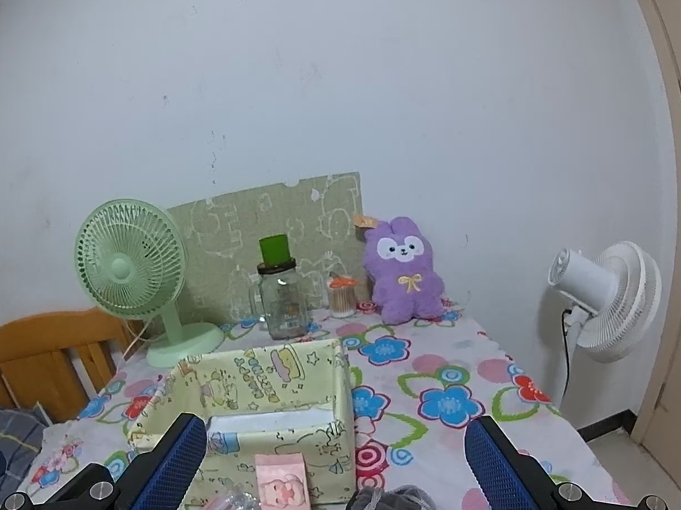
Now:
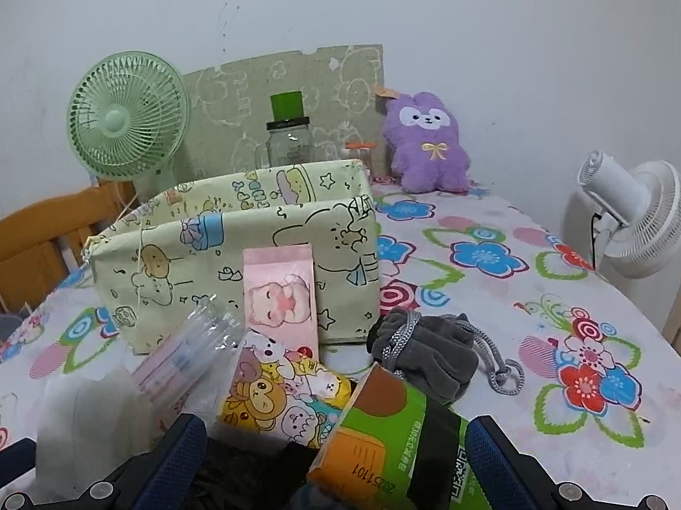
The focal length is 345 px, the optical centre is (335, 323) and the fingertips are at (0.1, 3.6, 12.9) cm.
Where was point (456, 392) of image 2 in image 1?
out of view
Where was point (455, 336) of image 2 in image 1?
[406, 508]
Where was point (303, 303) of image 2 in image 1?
[299, 493]
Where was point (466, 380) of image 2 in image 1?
out of view
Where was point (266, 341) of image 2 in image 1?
out of view
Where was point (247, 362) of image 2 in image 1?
out of view
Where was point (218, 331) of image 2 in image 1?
out of view
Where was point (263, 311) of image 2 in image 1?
[272, 498]
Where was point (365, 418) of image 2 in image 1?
out of view
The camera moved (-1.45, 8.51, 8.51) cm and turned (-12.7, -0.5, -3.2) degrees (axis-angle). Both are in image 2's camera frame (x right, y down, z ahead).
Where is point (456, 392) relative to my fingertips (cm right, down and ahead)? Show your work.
Match in image 1: out of view, so can't triangulate
Estimated depth ≈ 17.1 cm
Right of the camera ≈ 6.4 cm
Down from the camera ≈ 3.6 cm
Offset = (right, down, depth) - fingertips = (6.4, 3.6, 17.1) - (0.1, 3.6, 12.9) = (6.3, 0.0, 4.2) cm
Between the fingers? no
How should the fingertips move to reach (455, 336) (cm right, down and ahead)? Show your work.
Match in image 1: (406, 508)
Lens distortion: too large to triangulate
Estimated depth ≈ 18.1 cm
Right of the camera ≈ 6.6 cm
Down from the camera ≈ 0.7 cm
Offset = (right, down, depth) - fingertips = (6.6, 0.7, 18.1) - (0.1, 3.6, 12.9) = (6.5, -2.9, 5.2) cm
Between the fingers? no
